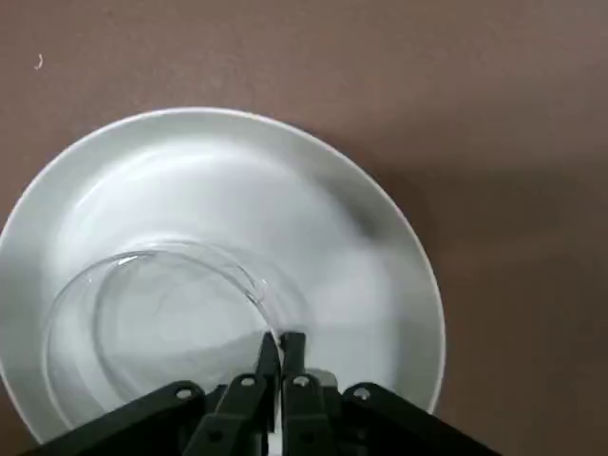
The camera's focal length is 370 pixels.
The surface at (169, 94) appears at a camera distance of 6in.
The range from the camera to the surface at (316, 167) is 5in.
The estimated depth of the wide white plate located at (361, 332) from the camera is 6in.
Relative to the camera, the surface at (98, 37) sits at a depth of 6in.
